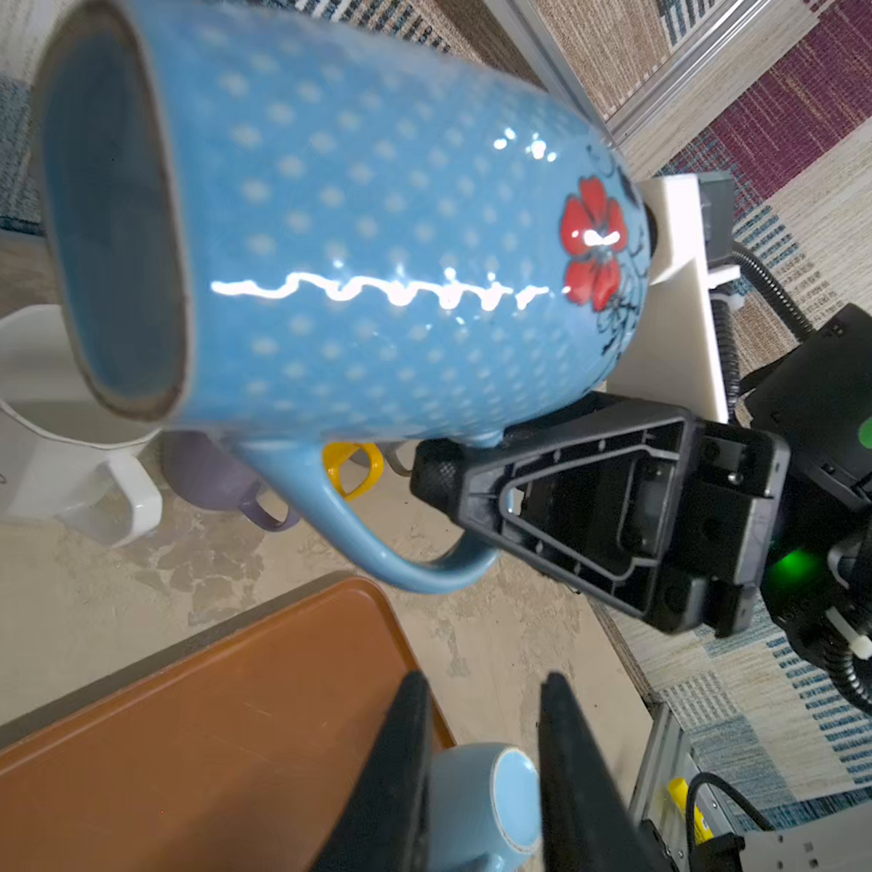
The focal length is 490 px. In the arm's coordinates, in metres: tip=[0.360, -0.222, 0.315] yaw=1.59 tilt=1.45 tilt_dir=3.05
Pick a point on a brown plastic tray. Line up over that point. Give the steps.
Brown plastic tray: at (203, 770)
Where the gripper would land: below the image
Offset right in the image ≈ 0.039 m
Offset up in the image ≈ 0.078 m
Image right, in the arm's axes = (cos(yaw), sin(yaw)) = (cos(1.59), sin(1.59)) = (-0.019, 1.000)
Image up, in the arm's axes = (-sin(yaw), cos(yaw)) = (-1.000, -0.019)
Move = offset right · image right + offset up · image up = 0.039 · (-0.019, 1.000) + 0.078 · (-1.000, -0.019) = (-0.079, 0.038) m
New position = tip + move = (0.360, -0.222) + (-0.079, 0.038) = (0.281, -0.184) m
Length of the move = √((-0.079)² + 0.038²) = 0.088 m
Lined up before moving (within 0.02 m)? 0.088 ≥ 0.02, so no
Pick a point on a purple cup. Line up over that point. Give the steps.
Purple cup: at (198, 482)
Where the gripper would land: below the image
Offset right in the image ≈ -0.053 m
Offset up in the image ≈ 0.222 m
Image right, in the arm's axes = (cos(yaw), sin(yaw)) = (cos(1.59), sin(1.59)) = (-0.019, 1.000)
Image up, in the arm's axes = (-sin(yaw), cos(yaw)) = (-1.000, -0.019)
Move = offset right · image right + offset up · image up = -0.053 · (-0.019, 1.000) + 0.222 · (-1.000, -0.019) = (-0.221, -0.057) m
New position = tip + move = (0.360, -0.222) + (-0.221, -0.057) = (0.139, -0.279) m
Length of the move = √((-0.221)² + (-0.057)²) = 0.228 m
Lined up before moving (within 0.02 m)? 0.228 ≥ 0.02, so no
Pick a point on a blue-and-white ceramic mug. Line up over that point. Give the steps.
Blue-and-white ceramic mug: at (348, 234)
Where the gripper would land: below the image
Offset right in the image ≈ -0.068 m
Offset up in the image ≈ 0.021 m
Image right, in the arm's axes = (cos(yaw), sin(yaw)) = (cos(1.59), sin(1.59)) = (-0.019, 1.000)
Image up, in the arm's axes = (-sin(yaw), cos(yaw)) = (-1.000, -0.019)
Move = offset right · image right + offset up · image up = -0.068 · (-0.019, 1.000) + 0.021 · (-1.000, -0.019) = (-0.020, -0.068) m
New position = tip + move = (0.360, -0.222) + (-0.020, -0.068) = (0.340, -0.290) m
Length of the move = √((-0.020)² + (-0.068)²) = 0.071 m
Lined up before moving (within 0.02 m)? 0.071 ≥ 0.02, so no
